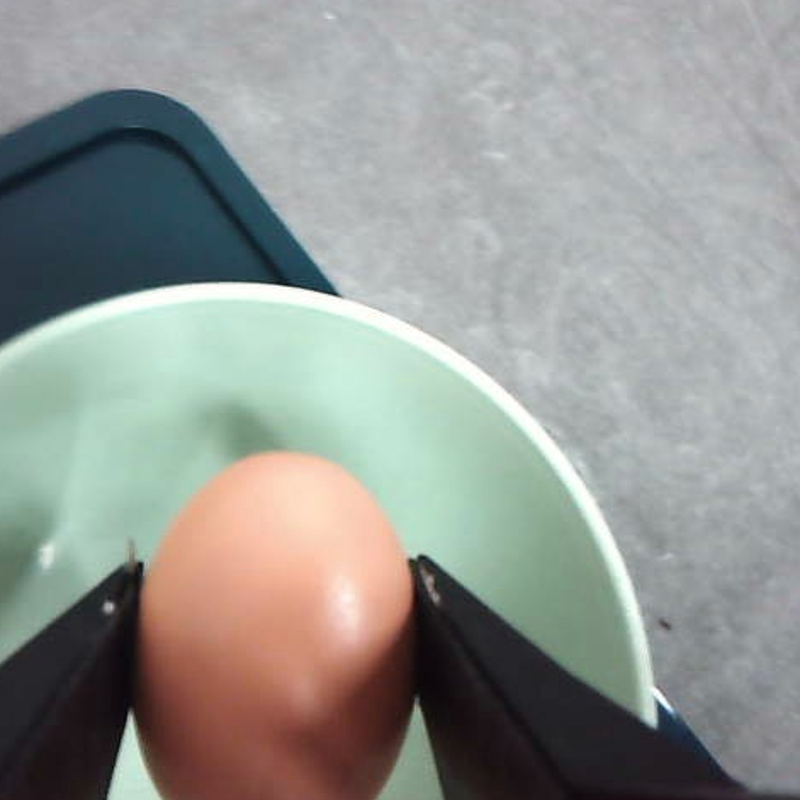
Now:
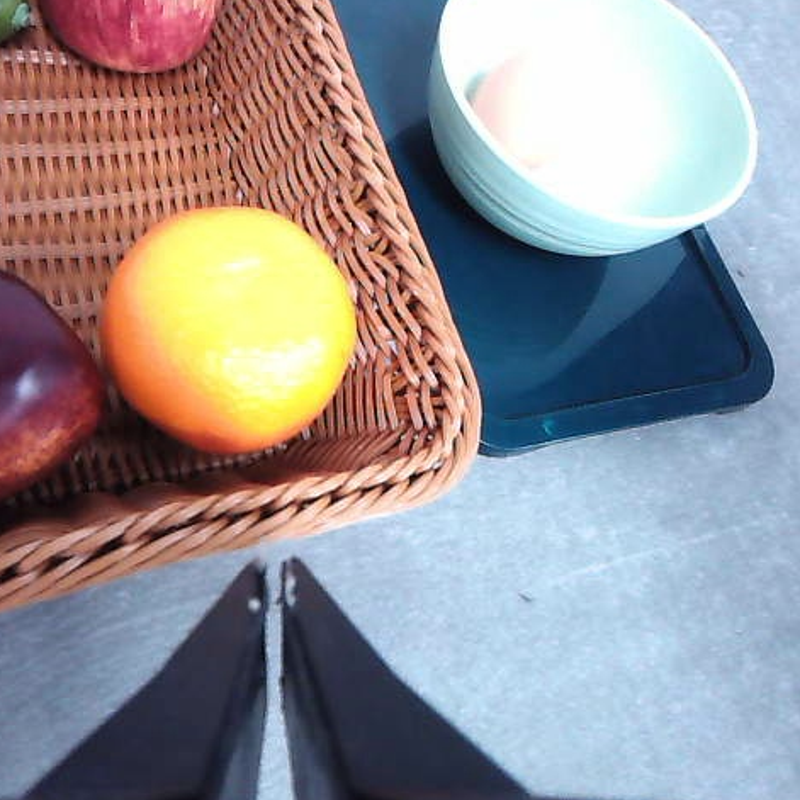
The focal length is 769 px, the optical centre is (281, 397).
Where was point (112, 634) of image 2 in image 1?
out of view
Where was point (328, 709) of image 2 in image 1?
on the gripper
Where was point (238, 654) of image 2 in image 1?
on the gripper
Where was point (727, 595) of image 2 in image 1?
out of view
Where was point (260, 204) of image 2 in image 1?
out of view
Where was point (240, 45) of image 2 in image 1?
out of view
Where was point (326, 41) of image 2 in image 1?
out of view
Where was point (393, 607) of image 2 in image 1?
out of view
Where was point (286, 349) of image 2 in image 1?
out of view
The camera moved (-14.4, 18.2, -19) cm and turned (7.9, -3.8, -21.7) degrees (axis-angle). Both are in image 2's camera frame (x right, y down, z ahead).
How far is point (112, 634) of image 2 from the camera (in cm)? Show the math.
In image 1: out of view, so can't triangulate
Depth ≈ 24.1 cm
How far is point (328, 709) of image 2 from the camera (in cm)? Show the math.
In image 1: it moves with the camera, so can't triangulate
Depth ≈ 8.2 cm
